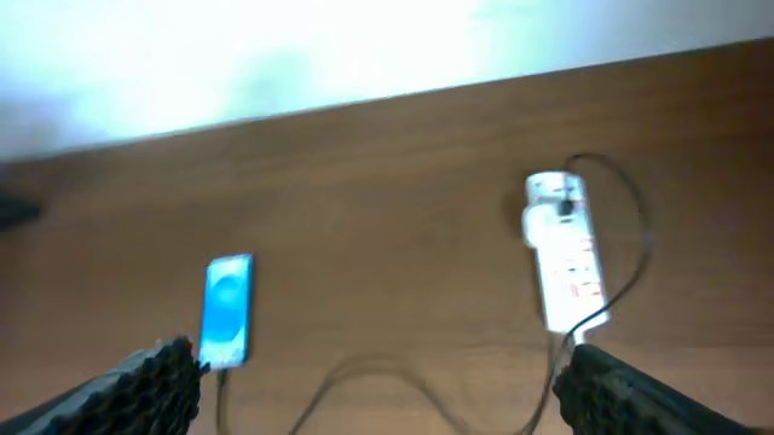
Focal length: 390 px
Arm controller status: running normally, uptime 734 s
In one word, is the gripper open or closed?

Open

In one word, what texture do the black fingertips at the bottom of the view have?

Bumpy

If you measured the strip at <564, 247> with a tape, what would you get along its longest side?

20.0 centimetres

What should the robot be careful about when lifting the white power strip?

Avoid tugging its cable

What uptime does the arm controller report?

734 s

